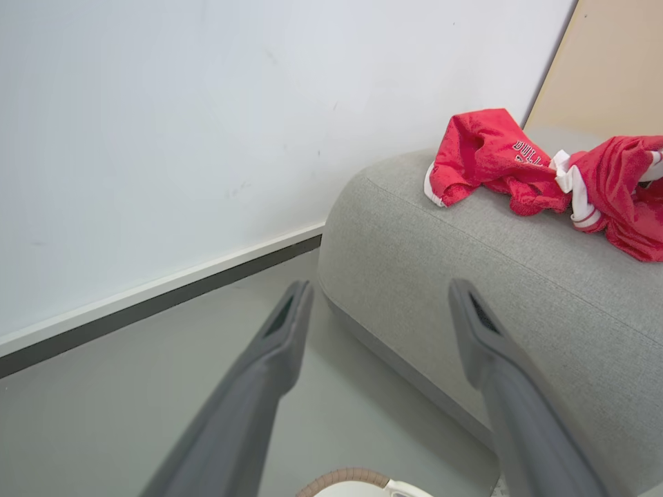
Question: If I'm looking through this camera, how far away is the spot at (592, 169)?
Answer: 14.3 in.

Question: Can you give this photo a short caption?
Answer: Crumpled red clothing on a grey upholstered seat

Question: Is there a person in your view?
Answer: No, there is nobody in view.

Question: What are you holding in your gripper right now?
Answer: Nothing; the gripper is empty.

